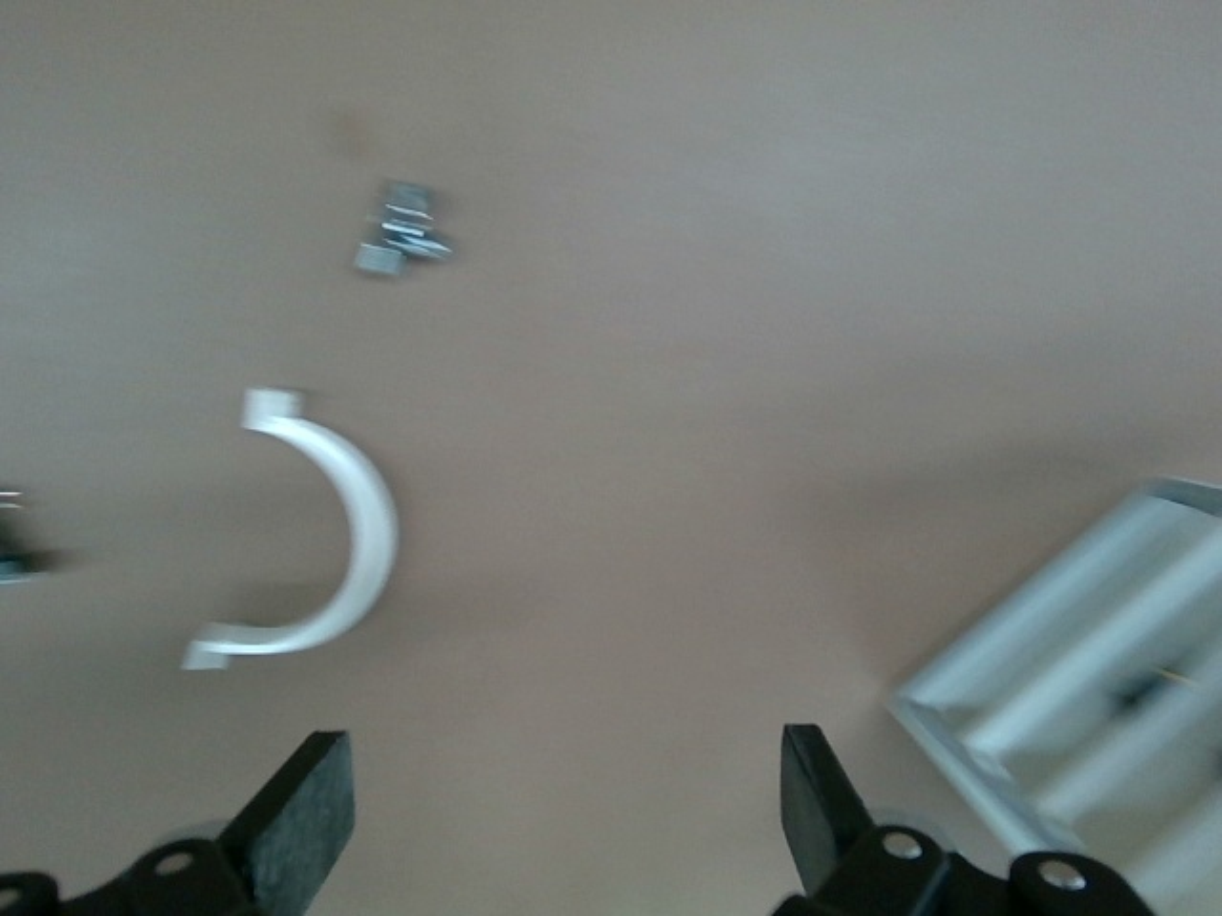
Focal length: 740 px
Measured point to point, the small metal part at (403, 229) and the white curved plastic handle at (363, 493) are 17 centimeters apart.
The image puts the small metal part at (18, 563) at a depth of 46 centimeters.
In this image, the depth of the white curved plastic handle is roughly 49 centimeters.
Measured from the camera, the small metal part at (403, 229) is 46 centimeters away.
